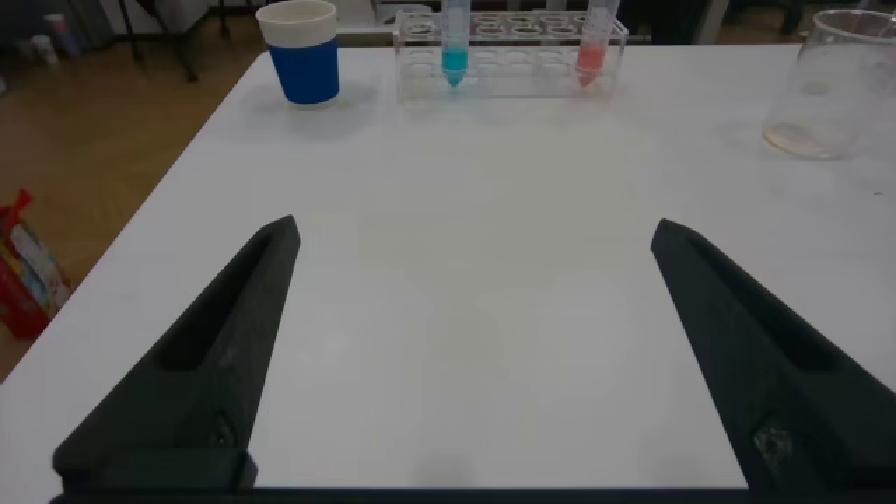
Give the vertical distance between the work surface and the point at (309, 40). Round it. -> 3 inches
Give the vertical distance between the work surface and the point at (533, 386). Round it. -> 0 inches
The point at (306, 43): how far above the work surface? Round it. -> 3 inches
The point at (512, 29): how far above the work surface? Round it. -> 2 inches
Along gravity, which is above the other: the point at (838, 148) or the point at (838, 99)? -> The point at (838, 99)
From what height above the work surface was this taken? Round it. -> 9 inches
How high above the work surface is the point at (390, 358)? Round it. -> 0 inches
